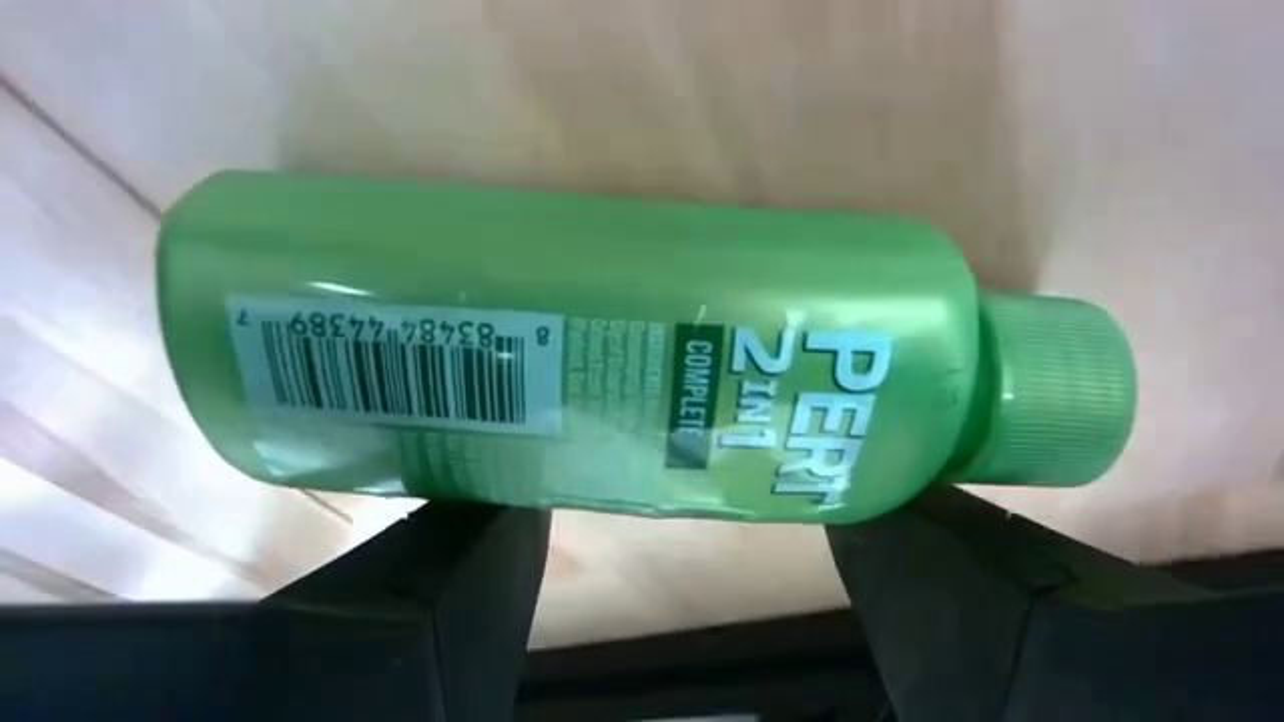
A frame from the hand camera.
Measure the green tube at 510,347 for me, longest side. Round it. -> approx. 10 cm
